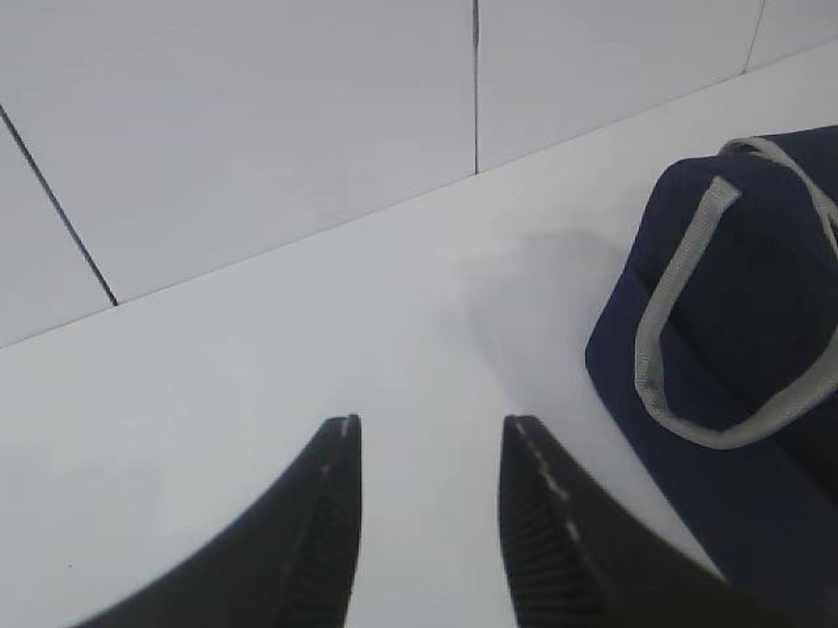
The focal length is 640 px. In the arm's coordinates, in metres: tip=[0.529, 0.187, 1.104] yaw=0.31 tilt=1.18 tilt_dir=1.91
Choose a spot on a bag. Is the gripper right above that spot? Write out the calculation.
Bag: at (733, 355)
Going straight down, the gripper lands: below the image
Gap right in the image ≈ 0.156 m
Gap up in the image ≈ 0.168 m
Image right, in the arm's axes = (cos(yaw), sin(yaw)) = (cos(0.31), sin(0.31)) = (0.952, 0.305)
Image up, in the arm's axes = (-sin(yaw), cos(yaw)) = (-0.305, 0.952)
Move = gap right · image right + gap up · image up = 0.156 · (0.952, 0.305) + 0.168 · (-0.305, 0.952) = (0.097, 0.208) m
New position = tip + move = (0.529, 0.187) + (0.097, 0.208) = (0.626, 0.395) m
Distance to move = √(0.097² + 0.208²) = 0.230 m
Lined up (within 0.02 m)? 0.230 ≥ 0.02, so no
